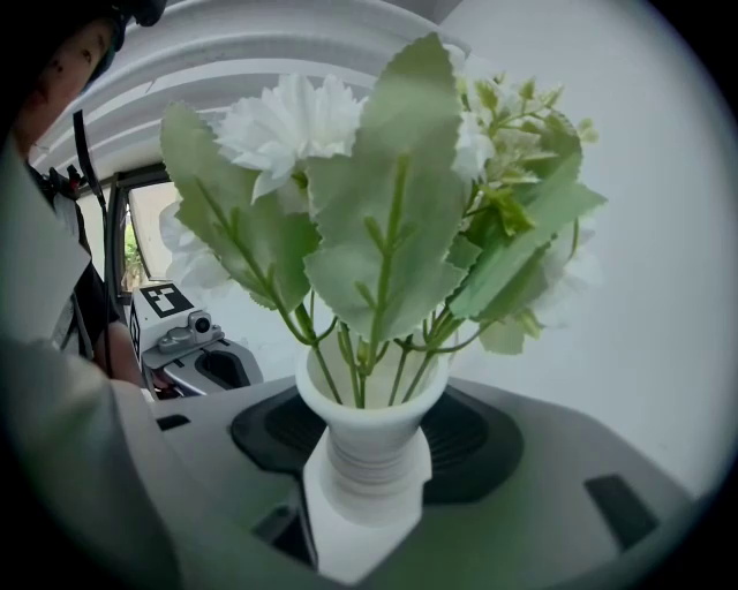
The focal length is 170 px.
Q: what is distance of point (246, 353) to the camera
Use inches. Answer in a sentence.
A: The range from the camera to point (246, 353) is 6.9 inches.
Q: what is distance of point (250, 334) to the camera
Use inches. Answer in a sentence.
A: The range from the camera to point (250, 334) is 28.9 inches.
Q: what is distance of point (281, 354) to the camera
Use inches. Answer in a sentence.
A: The range from the camera to point (281, 354) is 28.3 inches.
Q: what is distance of point (308, 399) to the camera
Use inches. Answer in a sentence.
A: The range from the camera to point (308, 399) is 2.8 inches.
Q: what is distance of point (231, 297) to the camera
Use inches. Answer in a sentence.
A: The range from the camera to point (231, 297) is 26.4 inches.
Q: what is distance of point (468, 376) to the camera
Use inches. Answer in a sentence.
A: The range from the camera to point (468, 376) is 14.5 inches.
